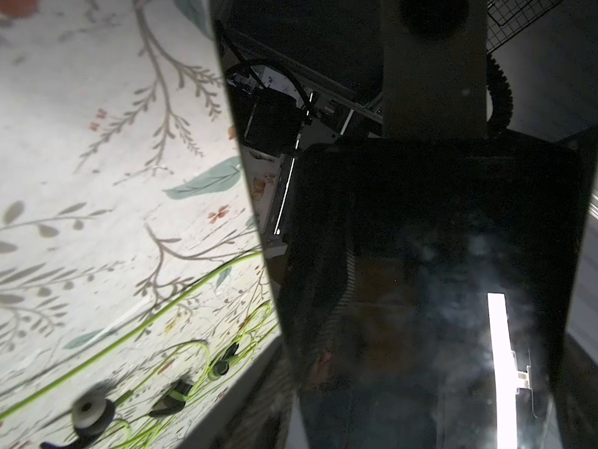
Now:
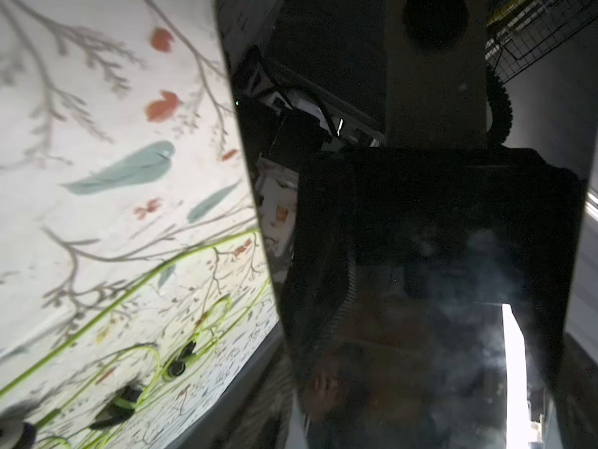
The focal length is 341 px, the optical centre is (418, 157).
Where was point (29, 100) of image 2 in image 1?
[155, 122]
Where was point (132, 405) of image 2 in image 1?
[183, 398]
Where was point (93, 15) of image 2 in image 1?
[205, 57]
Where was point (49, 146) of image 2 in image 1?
[160, 159]
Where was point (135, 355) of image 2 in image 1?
[190, 350]
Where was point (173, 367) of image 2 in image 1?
[218, 366]
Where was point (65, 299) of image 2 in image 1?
[149, 290]
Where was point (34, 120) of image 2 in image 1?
[155, 138]
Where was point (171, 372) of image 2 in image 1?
[216, 371]
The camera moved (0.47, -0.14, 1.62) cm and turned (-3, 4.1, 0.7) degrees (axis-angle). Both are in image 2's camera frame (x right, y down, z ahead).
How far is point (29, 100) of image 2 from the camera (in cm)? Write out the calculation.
Same point in image 1: (155, 122)
Lens distortion: small
Corrected for the turn = (155, 122) rotated by (3, -4.1, -0.7) degrees = (111, 105)
Parallax in x = 111 - 29 = 82 px
Pixels from centre = 111 - 418 = -307 px
Depth = (focal length * move right - pixels from centre * move ahead) / parallax = (341 * 0.47 - (-307) * 1.62) / 82 = (160.27 - (-497.34)) / 82 = 657.61 / 82 = 8.0 cm
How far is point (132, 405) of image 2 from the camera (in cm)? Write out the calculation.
Same point in image 1: (183, 398)
Lens distortion: small, but non-square pixels can throw off triangulation
Estimated depth ≈ 22.6 cm
